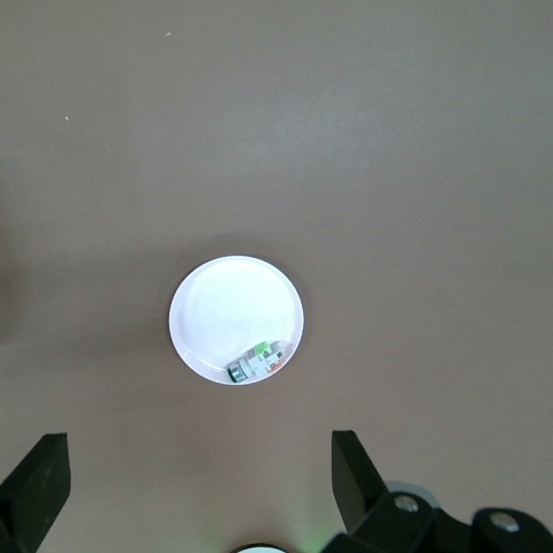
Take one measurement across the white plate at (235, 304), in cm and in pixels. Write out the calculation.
True size ~ 18.5 cm
Edges: (169, 320), (303, 320)
Apparent size = 303 - 169 = 134 px
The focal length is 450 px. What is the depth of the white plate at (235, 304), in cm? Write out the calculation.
Depth = focal length * true size / apparent size = 450 * 18.5 / 134 = 62.1 cm
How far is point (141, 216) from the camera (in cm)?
60.0
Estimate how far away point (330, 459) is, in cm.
67.6
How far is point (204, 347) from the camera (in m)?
0.633
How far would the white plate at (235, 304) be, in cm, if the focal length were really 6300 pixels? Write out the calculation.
Depth = focal length * true size / apparent size = 6300 * 18.5 / 134 = 869.8 cm
